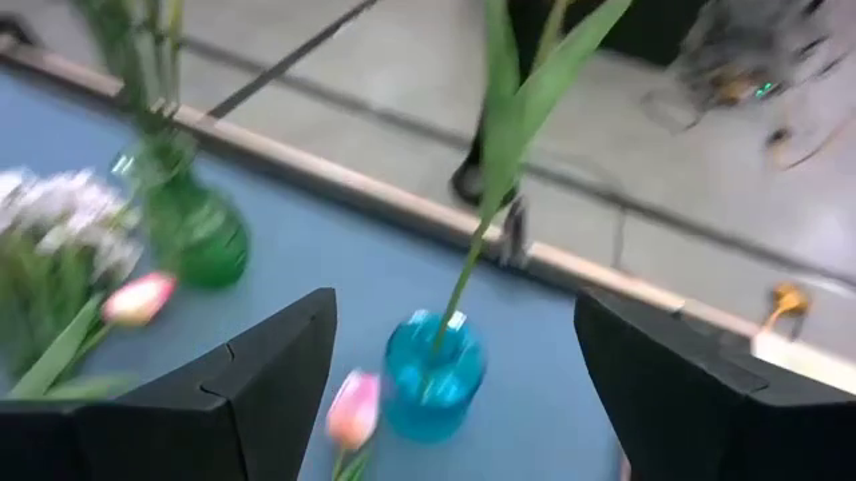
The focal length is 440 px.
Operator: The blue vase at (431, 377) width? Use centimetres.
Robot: 6.0
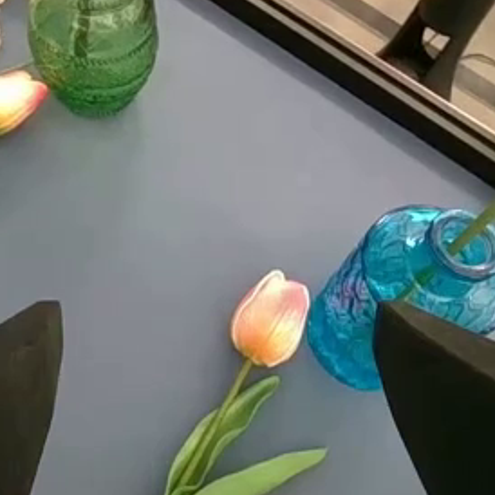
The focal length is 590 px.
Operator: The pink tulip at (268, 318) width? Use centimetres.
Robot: 3.5
